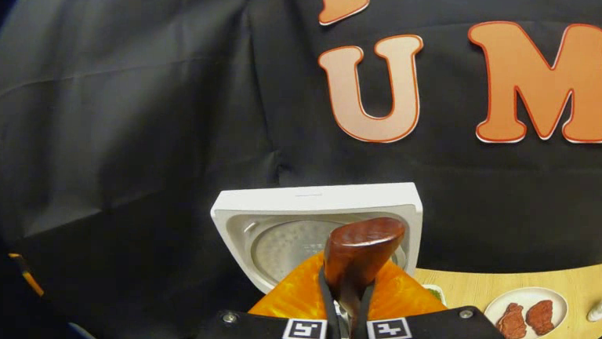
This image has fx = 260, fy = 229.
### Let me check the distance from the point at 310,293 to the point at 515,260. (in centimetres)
70.4 centimetres

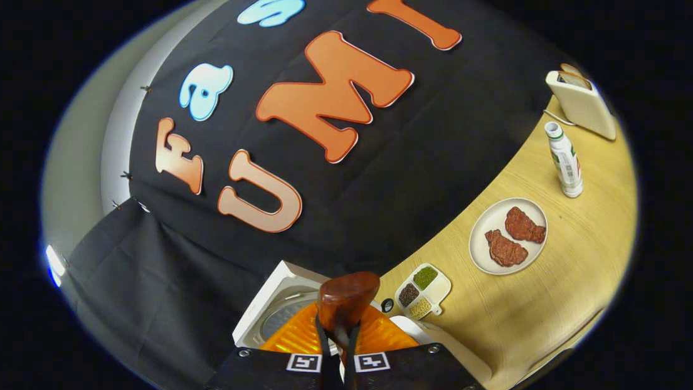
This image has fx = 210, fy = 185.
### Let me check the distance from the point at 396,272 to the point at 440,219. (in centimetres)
26.0 centimetres

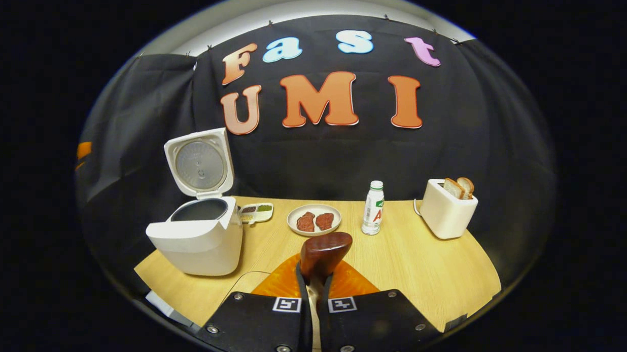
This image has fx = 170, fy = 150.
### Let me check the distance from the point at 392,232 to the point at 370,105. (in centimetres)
59.1 centimetres

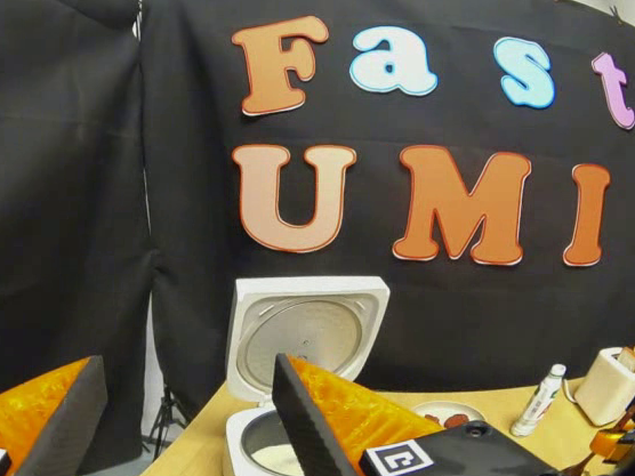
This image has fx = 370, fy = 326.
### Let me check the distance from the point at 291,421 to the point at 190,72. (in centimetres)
107.9 centimetres

